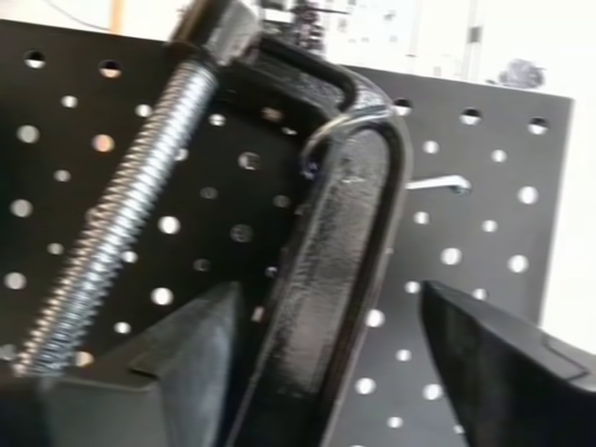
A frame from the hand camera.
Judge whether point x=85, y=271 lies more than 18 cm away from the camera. no
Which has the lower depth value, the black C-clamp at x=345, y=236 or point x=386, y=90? the black C-clamp at x=345, y=236
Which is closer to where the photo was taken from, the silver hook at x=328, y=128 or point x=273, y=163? the silver hook at x=328, y=128
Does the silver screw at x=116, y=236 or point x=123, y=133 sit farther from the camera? point x=123, y=133
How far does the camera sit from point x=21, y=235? 14.0 cm
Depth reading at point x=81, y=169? 14.1 cm
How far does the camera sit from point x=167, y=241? 14.3 cm
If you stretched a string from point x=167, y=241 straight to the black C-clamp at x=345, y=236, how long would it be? 6.9 cm
